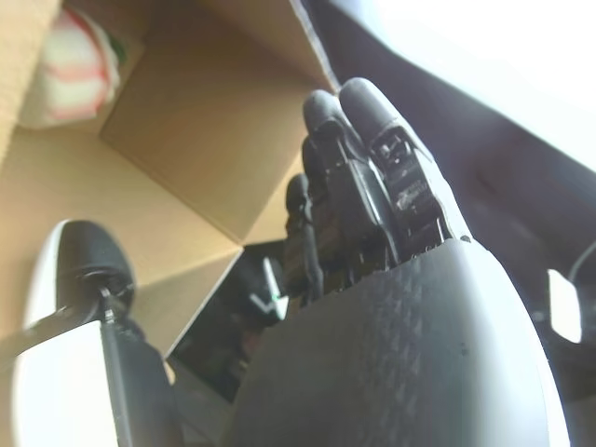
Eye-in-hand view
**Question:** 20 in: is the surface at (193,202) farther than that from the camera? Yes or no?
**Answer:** no

